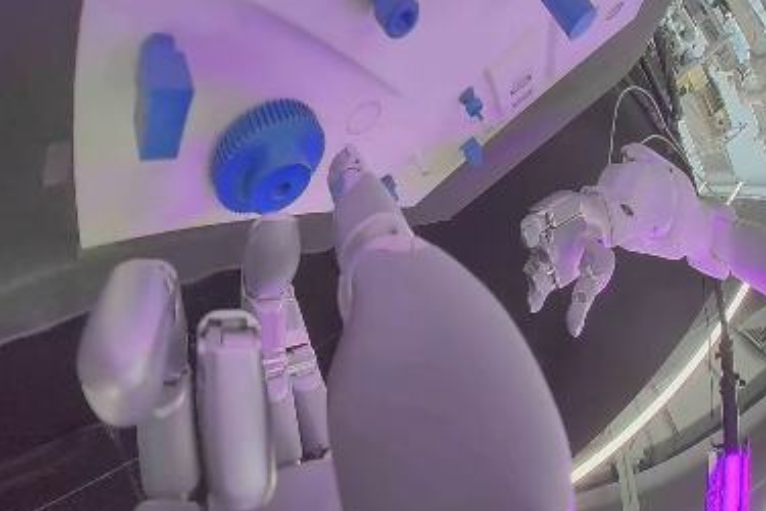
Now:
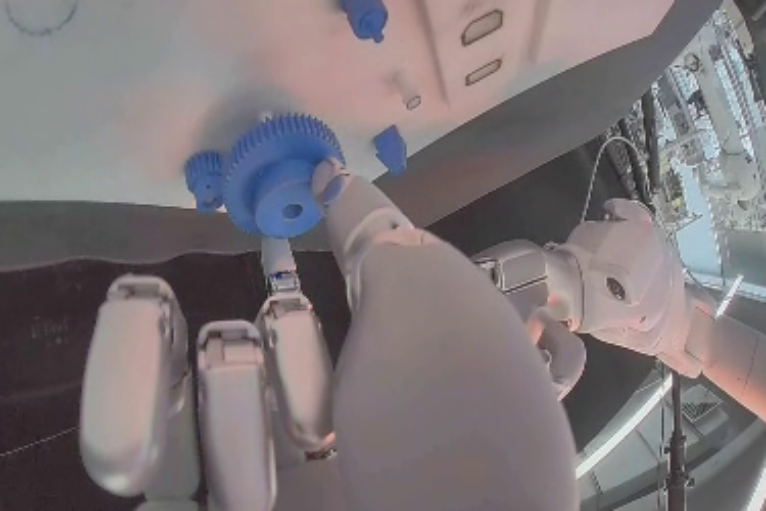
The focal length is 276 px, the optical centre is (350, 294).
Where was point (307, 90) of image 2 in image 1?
[437, 136]
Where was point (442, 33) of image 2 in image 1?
[502, 95]
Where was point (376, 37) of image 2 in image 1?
[480, 118]
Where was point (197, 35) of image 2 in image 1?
[406, 127]
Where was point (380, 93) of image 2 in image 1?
[469, 125]
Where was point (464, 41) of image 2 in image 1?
[512, 93]
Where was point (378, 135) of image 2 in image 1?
[465, 145]
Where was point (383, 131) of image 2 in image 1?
[467, 142]
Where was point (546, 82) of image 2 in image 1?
[562, 79]
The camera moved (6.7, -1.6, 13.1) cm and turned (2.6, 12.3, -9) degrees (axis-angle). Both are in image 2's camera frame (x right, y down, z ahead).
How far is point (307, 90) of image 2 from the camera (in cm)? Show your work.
Match in image 1: (437, 136)
Lens distortion: too large to triangulate
Depth by eye ≈ 12.0 cm
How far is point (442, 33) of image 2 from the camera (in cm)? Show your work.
Match in image 1: (502, 95)
Lens distortion: too large to triangulate
Depth by eye ≈ 10.3 cm
